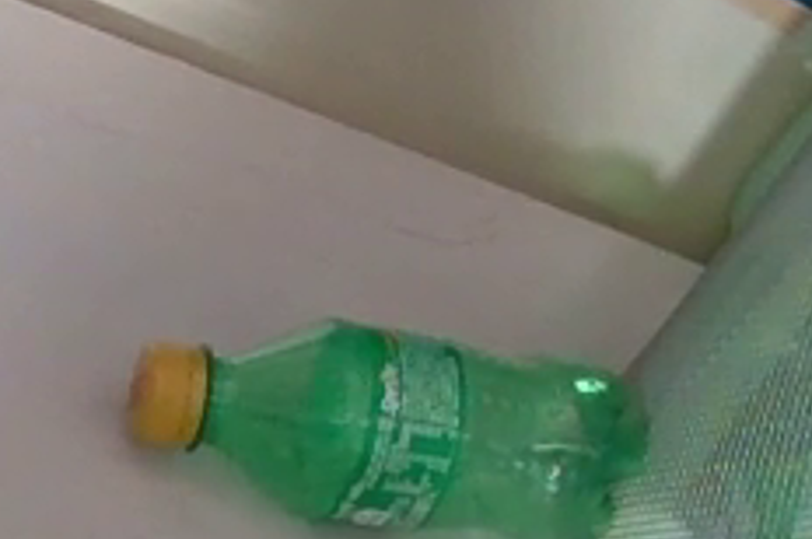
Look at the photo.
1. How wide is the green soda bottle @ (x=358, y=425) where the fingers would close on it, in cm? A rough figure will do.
6 cm.
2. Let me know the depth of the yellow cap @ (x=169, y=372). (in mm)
401 mm.
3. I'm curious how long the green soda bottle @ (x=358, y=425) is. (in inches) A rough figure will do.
6 in.
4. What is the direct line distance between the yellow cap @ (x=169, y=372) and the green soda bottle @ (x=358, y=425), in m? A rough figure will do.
0.06 m.
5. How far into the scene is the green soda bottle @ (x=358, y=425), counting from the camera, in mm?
399 mm.
